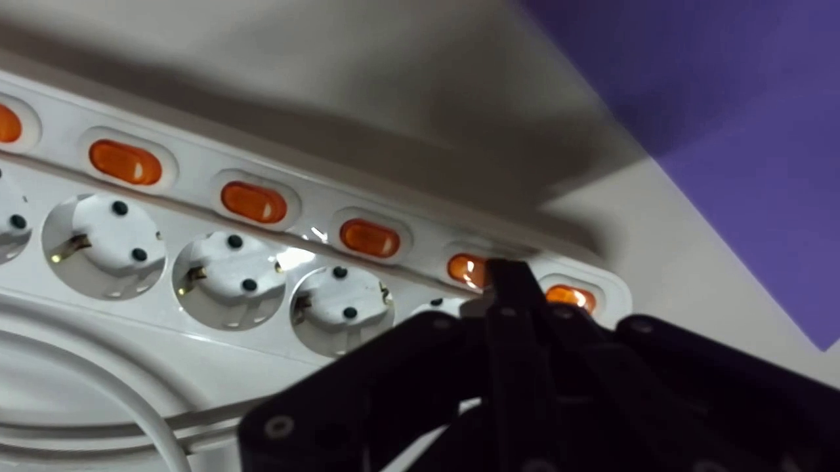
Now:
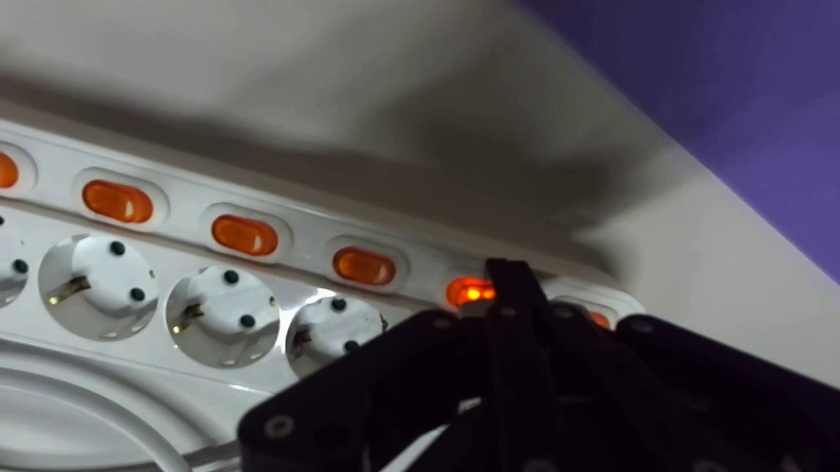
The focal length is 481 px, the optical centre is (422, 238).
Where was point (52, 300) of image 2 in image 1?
[55, 258]
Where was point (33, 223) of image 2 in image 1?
[36, 180]
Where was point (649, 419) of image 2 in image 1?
on the gripper
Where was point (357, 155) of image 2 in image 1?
[363, 126]
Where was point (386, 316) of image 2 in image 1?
[387, 285]
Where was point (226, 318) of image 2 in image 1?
[228, 281]
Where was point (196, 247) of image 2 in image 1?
[205, 212]
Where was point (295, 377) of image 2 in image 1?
[296, 342]
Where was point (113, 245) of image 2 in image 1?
[115, 204]
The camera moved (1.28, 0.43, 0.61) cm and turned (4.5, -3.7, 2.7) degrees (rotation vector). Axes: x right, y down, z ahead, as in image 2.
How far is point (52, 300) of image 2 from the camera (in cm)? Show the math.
In image 1: (55, 258)
Lens distortion: small
Without the rotation = (55, 258) rotated by (-4.5, 3.7, -2.7) degrees = (102, 310)
Disparity in x = 102 - 52 = 50 px
Pixels from centre = 102 - 422 = -320 px
Depth = (focal length × move right - pixels from centre × move ahead) / disparity = (481 × 1.28 - (-320) × 0.61) / 50 = (615.68 - (-195.2)) / 50 = 810.88 / 50 = 16.2 cm
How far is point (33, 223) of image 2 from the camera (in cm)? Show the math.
In image 1: (36, 180)
Lens distortion: small
Without the rotation = (36, 180) rotated by (-4.5, 3.7, -2.7) degrees = (85, 236)
Disparity in x = 85 - 33 = 52 px
Pixels from centre = 85 - 422 = -337 px
Depth = (focal length × move right - pixels from centre × move ahead) / disparity = (481 × 1.28 - (-337) × 0.61) / 52 = (615.68 - (-205.57)) / 52 = 821.25 / 52 = 15.8 cm
